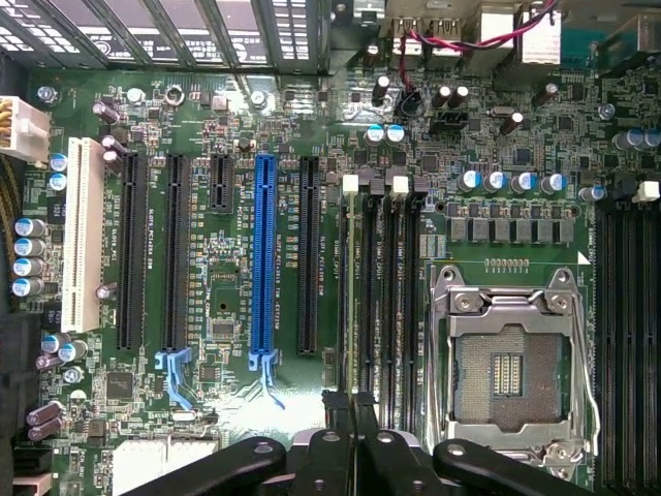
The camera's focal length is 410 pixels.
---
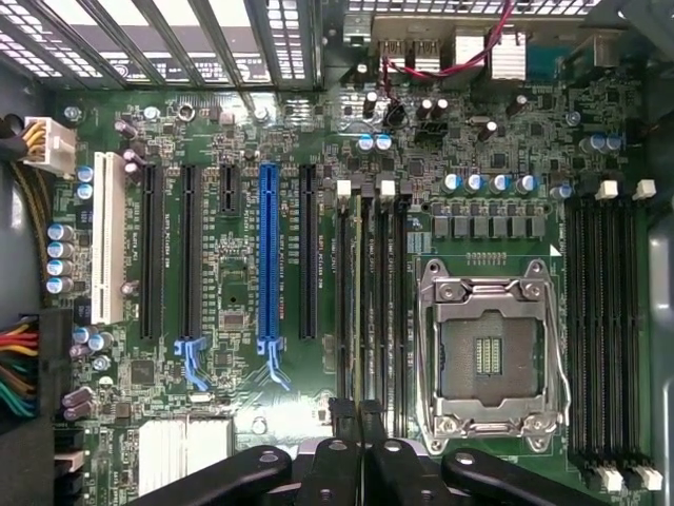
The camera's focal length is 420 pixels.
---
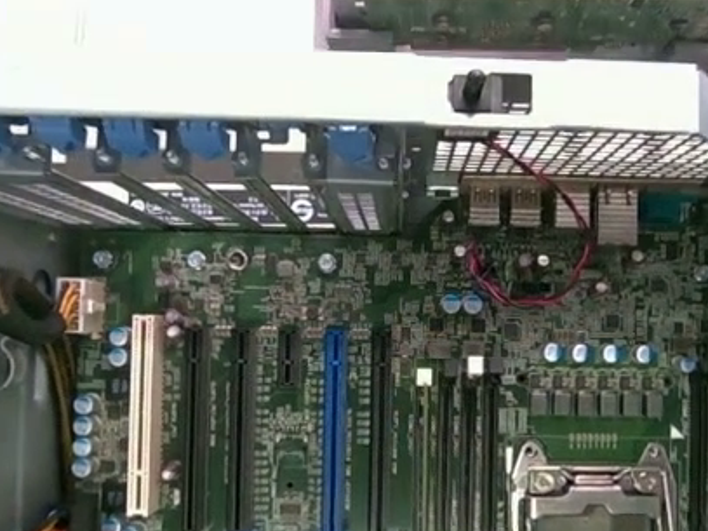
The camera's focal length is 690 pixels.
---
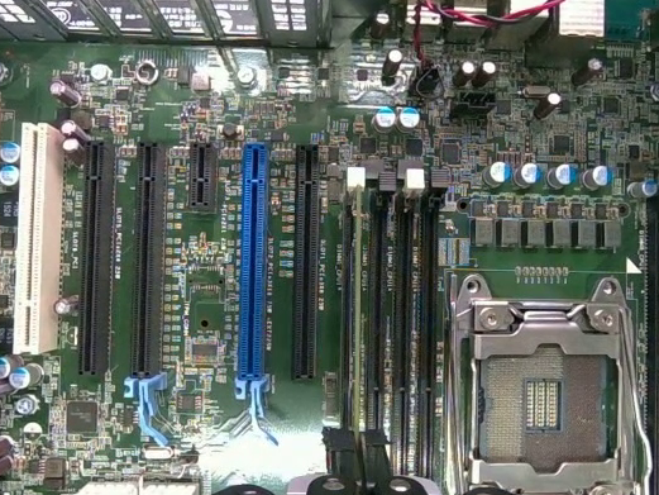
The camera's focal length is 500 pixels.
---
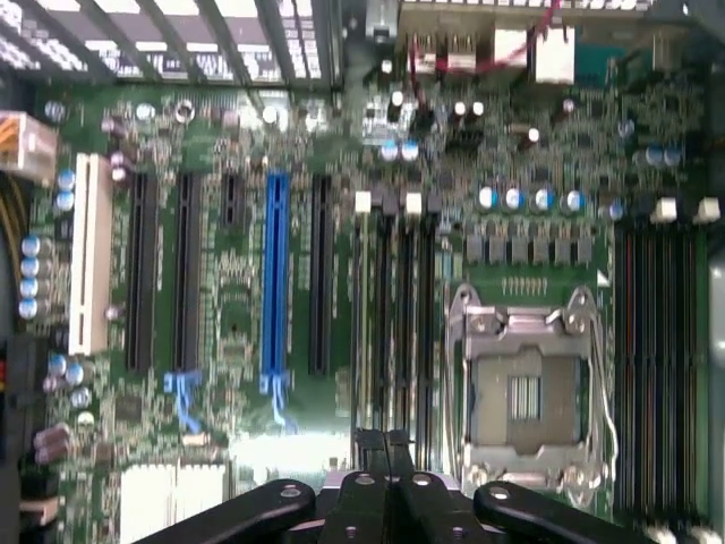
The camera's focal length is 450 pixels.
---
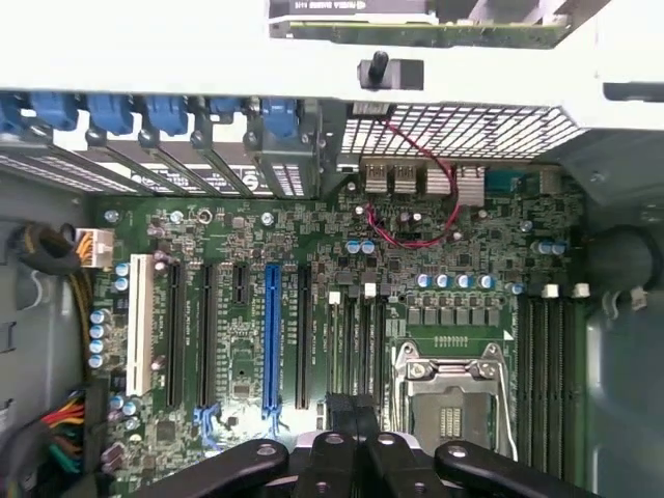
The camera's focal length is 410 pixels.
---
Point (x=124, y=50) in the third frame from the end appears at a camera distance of 20.3 cm.
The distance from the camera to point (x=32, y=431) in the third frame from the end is 19.3 cm.
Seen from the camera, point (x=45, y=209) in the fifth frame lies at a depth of 20.4 cm.
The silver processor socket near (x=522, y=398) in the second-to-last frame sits 20.6 cm from the camera.
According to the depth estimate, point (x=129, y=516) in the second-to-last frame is 19.3 cm from the camera.
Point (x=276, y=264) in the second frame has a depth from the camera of 21.7 cm.
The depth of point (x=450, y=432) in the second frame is 21.6 cm.
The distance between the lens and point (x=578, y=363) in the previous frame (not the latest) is 20.8 cm.
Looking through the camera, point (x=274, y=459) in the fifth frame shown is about 20.4 cm away.
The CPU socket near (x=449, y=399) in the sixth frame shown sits 26.3 cm from the camera.
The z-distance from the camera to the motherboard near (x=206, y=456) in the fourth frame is 19.4 cm.
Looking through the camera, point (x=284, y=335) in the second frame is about 21.9 cm away.
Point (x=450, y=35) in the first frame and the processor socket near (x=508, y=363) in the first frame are 15.4 cm apart.
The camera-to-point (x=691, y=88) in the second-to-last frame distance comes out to 21.8 cm.
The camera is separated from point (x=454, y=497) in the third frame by 29.6 cm.
